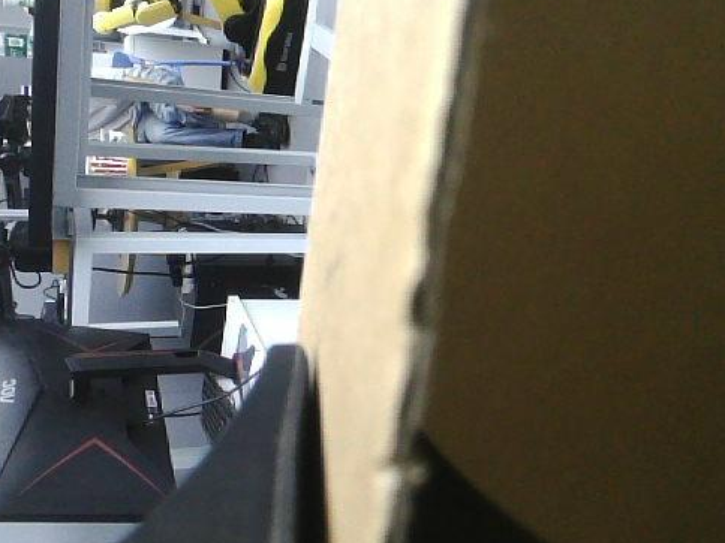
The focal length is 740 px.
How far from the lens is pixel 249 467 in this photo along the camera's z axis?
8.2cm

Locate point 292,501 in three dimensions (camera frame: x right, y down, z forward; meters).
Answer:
(-0.007, 0.023, 0.077)

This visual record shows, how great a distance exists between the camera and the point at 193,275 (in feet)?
6.72

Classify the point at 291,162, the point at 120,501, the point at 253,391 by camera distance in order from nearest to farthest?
1. the point at 253,391
2. the point at 120,501
3. the point at 291,162

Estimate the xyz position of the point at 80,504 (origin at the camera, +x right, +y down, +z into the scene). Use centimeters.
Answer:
(-49.0, 40.3, 130.7)

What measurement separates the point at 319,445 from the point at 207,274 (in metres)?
1.99

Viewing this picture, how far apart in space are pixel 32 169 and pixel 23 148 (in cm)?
58.3

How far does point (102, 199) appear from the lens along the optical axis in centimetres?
171.2

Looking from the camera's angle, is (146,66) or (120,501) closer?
(120,501)

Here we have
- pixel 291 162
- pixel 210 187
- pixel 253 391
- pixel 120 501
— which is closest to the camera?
pixel 253 391

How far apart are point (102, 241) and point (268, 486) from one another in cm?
179.0

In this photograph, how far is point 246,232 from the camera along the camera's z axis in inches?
82.08

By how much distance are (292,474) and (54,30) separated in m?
1.56

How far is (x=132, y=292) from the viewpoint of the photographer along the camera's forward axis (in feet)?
9.63

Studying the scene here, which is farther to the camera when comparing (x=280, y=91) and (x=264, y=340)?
(x=280, y=91)

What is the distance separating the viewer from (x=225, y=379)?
1677 mm

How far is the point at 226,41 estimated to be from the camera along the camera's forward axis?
337.0 cm

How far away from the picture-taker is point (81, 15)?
1482 millimetres

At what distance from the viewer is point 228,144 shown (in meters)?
3.09

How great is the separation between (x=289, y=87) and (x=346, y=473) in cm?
299.8

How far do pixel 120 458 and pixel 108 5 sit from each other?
2.30 m

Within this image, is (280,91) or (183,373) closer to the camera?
(183,373)

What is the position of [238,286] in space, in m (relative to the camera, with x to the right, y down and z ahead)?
(-0.345, 0.042, 2.064)
